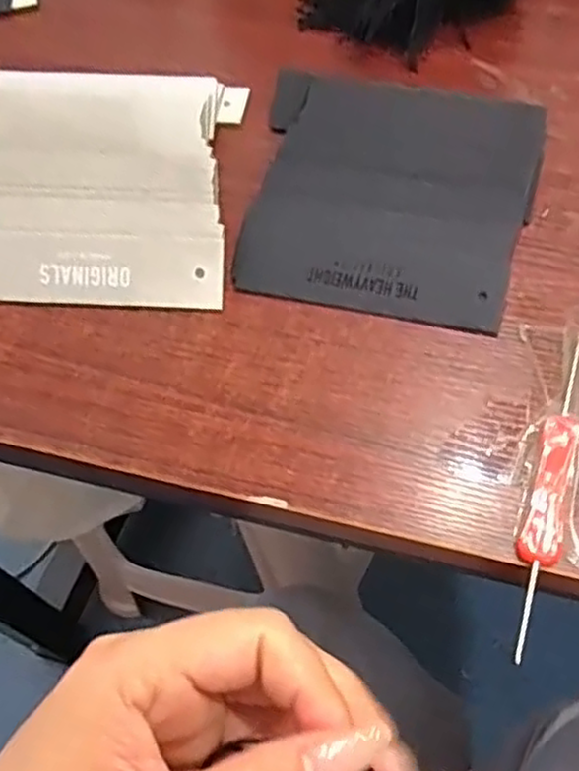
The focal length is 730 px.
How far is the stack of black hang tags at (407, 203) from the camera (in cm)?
36.2
